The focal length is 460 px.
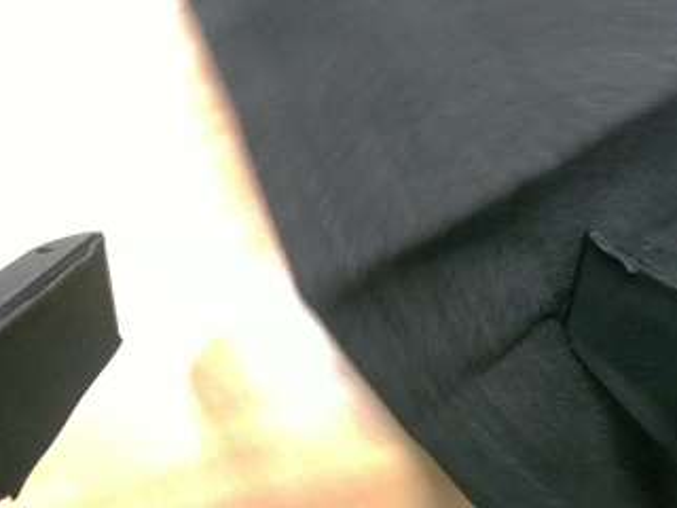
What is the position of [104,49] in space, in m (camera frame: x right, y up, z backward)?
(-0.085, 0.074, -0.160)

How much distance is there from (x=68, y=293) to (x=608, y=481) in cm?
10.2

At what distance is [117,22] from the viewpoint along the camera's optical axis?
163mm

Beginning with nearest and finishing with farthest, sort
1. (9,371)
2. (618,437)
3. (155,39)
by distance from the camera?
(9,371) → (618,437) → (155,39)

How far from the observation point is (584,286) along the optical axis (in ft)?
0.291

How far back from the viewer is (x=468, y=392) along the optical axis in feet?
0.309

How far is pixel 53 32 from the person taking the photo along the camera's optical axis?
0.546 feet

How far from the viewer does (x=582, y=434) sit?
8.9 cm

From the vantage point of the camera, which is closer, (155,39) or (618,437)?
(618,437)

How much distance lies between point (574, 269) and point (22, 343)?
99mm

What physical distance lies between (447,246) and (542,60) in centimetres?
5.4

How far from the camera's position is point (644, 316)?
76mm

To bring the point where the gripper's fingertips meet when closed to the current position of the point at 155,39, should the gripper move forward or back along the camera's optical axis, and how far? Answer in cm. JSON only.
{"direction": "forward", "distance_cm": 4.6}

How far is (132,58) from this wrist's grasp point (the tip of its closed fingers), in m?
0.117

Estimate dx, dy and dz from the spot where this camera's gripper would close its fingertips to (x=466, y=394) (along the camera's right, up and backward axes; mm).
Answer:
(22, -22, 19)

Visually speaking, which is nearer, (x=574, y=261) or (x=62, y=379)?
(x=62, y=379)

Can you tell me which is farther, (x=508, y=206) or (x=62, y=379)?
(x=508, y=206)

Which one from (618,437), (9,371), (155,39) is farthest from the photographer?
(155,39)

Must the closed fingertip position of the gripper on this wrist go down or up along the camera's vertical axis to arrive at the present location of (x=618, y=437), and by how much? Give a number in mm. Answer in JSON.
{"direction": "down", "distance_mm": 28}

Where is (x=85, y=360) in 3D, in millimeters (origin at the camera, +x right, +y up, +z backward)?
(-46, -19, -80)

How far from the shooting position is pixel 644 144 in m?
0.098

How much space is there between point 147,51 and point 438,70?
104 millimetres

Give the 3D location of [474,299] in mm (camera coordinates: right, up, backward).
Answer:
(28, -9, -96)

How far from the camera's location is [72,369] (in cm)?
7.6

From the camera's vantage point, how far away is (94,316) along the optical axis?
3.25 inches

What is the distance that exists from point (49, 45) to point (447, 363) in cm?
17.9

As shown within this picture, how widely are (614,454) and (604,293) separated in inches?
1.20
